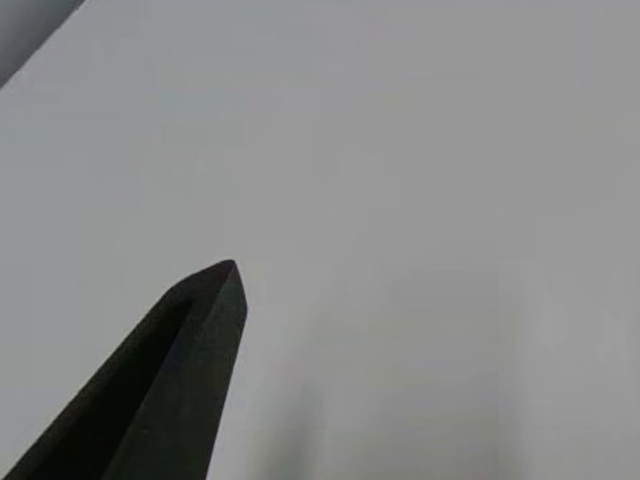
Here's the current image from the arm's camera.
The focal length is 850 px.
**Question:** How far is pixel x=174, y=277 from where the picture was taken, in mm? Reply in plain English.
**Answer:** Pixel x=174, y=277 lies at roughly 322 mm from the camera.

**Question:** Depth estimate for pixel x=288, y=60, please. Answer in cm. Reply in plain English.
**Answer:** Measured from the camera, pixel x=288, y=60 is 46.1 cm away.

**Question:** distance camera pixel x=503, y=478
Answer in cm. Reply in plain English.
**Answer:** The camera is separated from pixel x=503, y=478 by 22.1 cm.

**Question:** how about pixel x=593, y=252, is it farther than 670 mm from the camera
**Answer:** Nope.

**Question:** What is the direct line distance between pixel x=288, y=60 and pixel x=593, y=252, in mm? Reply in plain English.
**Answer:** From pixel x=288, y=60 to pixel x=593, y=252 it is 223 mm.

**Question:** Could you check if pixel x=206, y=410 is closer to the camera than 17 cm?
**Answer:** Yep.

